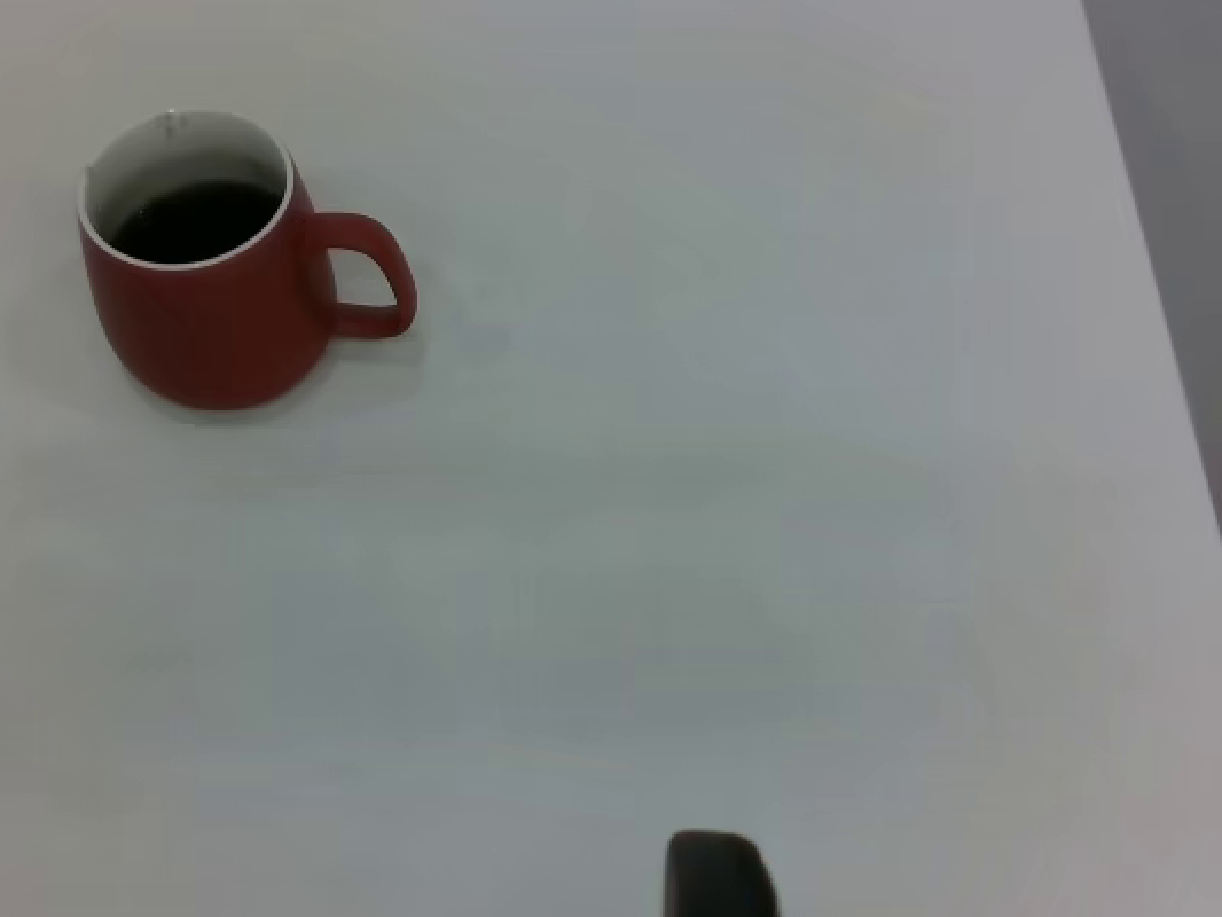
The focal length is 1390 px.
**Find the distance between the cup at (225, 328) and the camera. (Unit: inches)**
20.8 in.

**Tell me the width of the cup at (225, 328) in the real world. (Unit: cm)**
9.4 cm.

